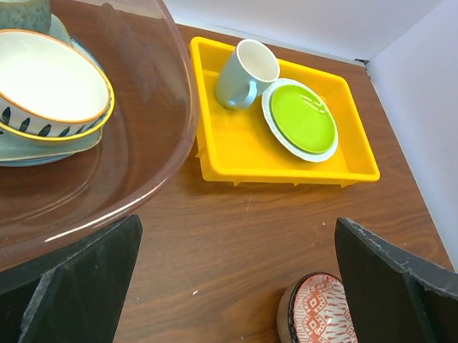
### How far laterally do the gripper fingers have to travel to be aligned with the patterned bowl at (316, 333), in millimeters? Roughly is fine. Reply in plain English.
From here, 88 millimeters to the right.

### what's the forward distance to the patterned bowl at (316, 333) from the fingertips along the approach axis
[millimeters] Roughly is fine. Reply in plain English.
That'd be 45 millimeters.

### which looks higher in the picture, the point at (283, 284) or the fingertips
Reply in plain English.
In the picture, the fingertips appear higher than the point at (283, 284).

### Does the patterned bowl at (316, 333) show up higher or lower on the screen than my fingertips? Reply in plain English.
The patterned bowl at (316, 333) is lower in the image.

